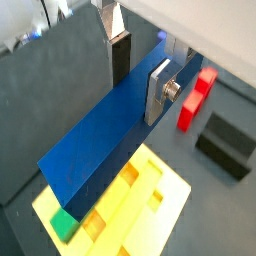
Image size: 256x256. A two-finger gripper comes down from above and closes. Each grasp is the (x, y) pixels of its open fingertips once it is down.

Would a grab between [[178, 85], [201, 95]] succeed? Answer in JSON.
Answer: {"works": false, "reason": "finger_hits_object"}

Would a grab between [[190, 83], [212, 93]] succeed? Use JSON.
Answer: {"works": true}

